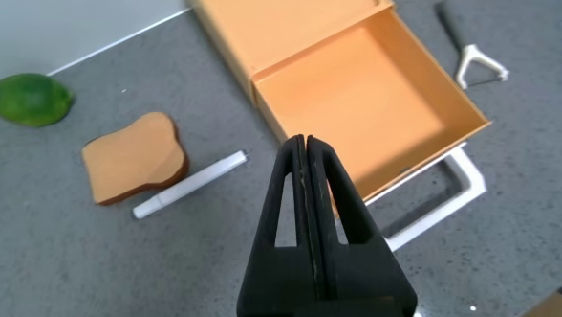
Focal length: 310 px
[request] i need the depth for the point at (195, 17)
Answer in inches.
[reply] 18.1 in
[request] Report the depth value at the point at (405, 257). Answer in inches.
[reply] 13.4 in
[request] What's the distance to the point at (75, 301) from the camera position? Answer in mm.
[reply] 332 mm
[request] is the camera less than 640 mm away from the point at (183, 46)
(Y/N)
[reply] Y
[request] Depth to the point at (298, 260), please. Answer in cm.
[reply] 7.3 cm
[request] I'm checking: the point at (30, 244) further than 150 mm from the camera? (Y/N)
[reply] Y
